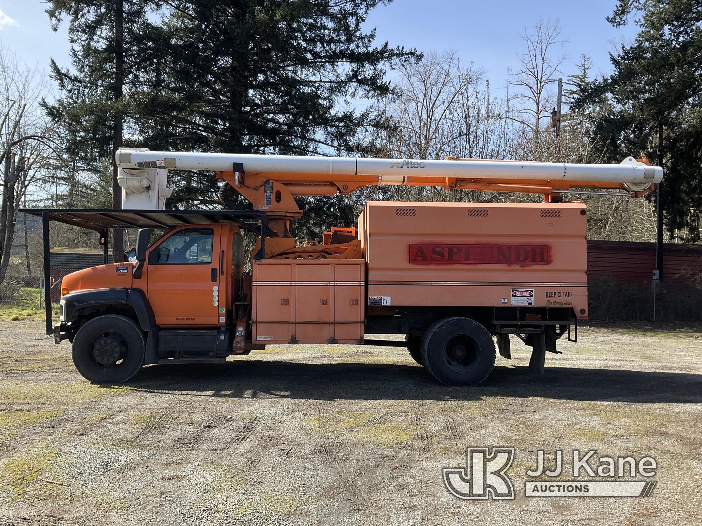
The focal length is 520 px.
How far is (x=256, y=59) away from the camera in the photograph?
16.2 meters

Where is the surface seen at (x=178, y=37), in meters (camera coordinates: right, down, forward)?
(-5.50, -7.20, 16.55)

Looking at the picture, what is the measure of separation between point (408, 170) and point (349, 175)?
3.03 ft

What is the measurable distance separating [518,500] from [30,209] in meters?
7.24

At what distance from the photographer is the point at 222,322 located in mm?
7742

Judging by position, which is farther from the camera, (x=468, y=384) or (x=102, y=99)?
(x=102, y=99)

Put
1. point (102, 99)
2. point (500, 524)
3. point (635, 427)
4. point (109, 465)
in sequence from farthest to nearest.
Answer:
point (102, 99)
point (635, 427)
point (109, 465)
point (500, 524)

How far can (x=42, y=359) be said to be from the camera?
9.48 m

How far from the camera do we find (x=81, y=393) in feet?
22.9

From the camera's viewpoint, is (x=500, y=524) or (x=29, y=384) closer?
(x=500, y=524)

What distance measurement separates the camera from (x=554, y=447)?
5082 mm

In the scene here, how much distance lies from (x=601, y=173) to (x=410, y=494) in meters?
6.21

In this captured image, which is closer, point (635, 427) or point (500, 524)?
point (500, 524)

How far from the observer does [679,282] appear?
60.0 feet

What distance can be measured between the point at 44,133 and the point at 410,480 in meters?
23.2

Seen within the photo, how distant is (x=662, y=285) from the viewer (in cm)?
1798

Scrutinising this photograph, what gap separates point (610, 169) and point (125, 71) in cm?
1505

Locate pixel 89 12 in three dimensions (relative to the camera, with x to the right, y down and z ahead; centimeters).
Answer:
(-864, -830, 1716)

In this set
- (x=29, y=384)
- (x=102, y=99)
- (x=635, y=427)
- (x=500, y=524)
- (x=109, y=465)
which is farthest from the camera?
(x=102, y=99)

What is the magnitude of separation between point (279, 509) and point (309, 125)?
48.9 ft

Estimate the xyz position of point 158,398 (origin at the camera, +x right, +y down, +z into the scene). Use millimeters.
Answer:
(-2532, 1780, 6824)

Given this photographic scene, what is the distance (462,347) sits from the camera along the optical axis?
7785 millimetres

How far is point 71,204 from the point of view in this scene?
939 inches
